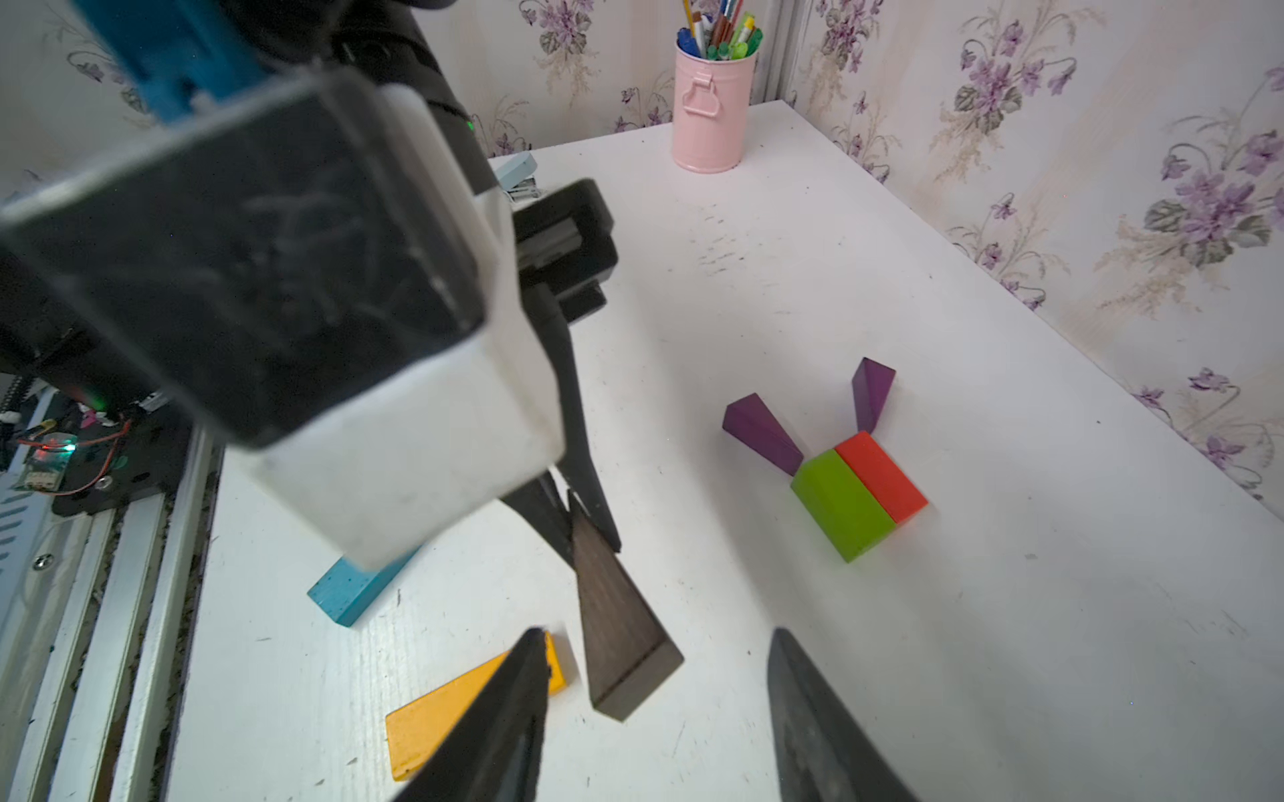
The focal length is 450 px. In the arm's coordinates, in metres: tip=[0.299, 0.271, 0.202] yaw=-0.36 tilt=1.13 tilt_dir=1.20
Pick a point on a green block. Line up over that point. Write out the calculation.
Green block: pixel (853, 519)
Going straight down, the gripper lands at: (647, 678)
Error right in the picture ≈ 0.132 m
Error up in the picture ≈ 0.102 m
Picture right, in the arm's axes = (cos(yaw), sin(yaw)) = (cos(-0.36), sin(-0.36)) = (0.936, -0.352)
Picture up, in the arm's axes = (-sin(yaw), cos(yaw)) = (0.352, 0.936)
Move = error right · picture right + error up · picture up = 0.132 · (0.936, -0.352) + 0.102 · (0.352, 0.936) = (0.159, 0.049) m
Goal = tip + move = (0.299, 0.271) + (0.159, 0.049) = (0.458, 0.320) m
Distance to move = √(0.159² + 0.049²) = 0.166 m
Lined up already (within 0.02 m)? 0.166 ≥ 0.02, so no
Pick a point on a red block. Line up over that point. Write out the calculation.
Red block: pixel (889, 486)
Going straight down, the gripper lands at: (647, 678)
Error right in the picture ≈ 0.162 m
Error up in the picture ≈ 0.124 m
Picture right, in the arm's axes = (cos(yaw), sin(yaw)) = (cos(-0.36), sin(-0.36)) = (0.936, -0.352)
Picture up, in the arm's axes = (-sin(yaw), cos(yaw)) = (0.352, 0.936)
Move = error right · picture right + error up · picture up = 0.162 · (0.936, -0.352) + 0.124 · (0.352, 0.936) = (0.195, 0.059) m
Goal = tip + move = (0.299, 0.271) + (0.195, 0.059) = (0.494, 0.330) m
Distance to move = √(0.195² + 0.059²) = 0.204 m
Lined up already (within 0.02 m)? 0.204 ≥ 0.02, so no
